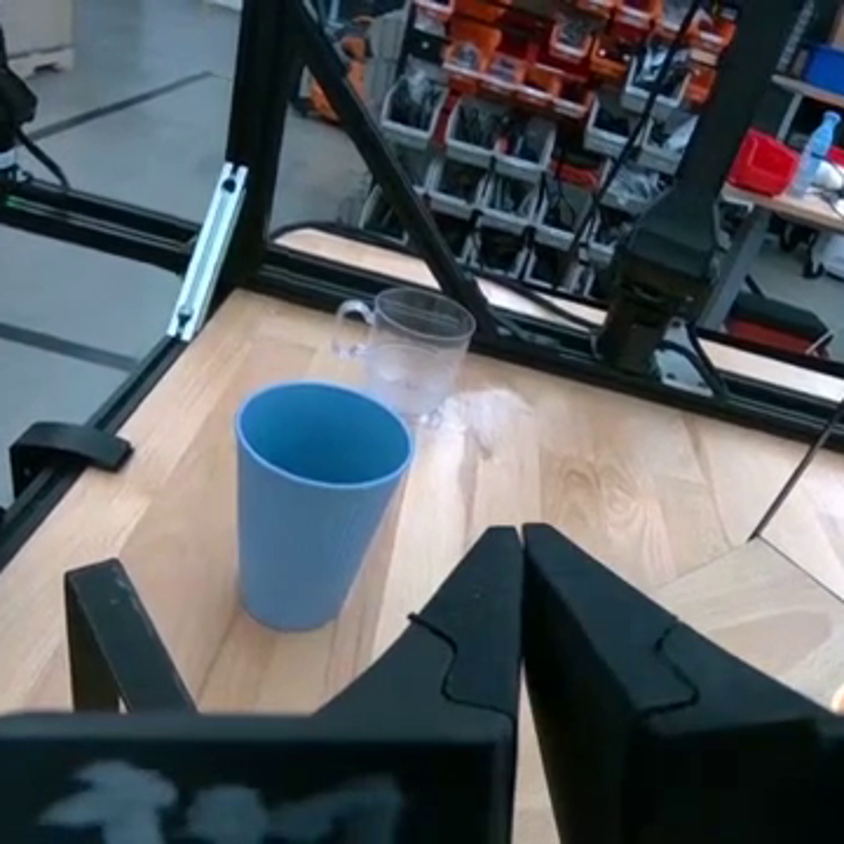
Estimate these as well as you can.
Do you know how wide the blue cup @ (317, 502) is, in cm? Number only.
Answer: 6.8
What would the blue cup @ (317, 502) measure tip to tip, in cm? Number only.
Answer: 12.0
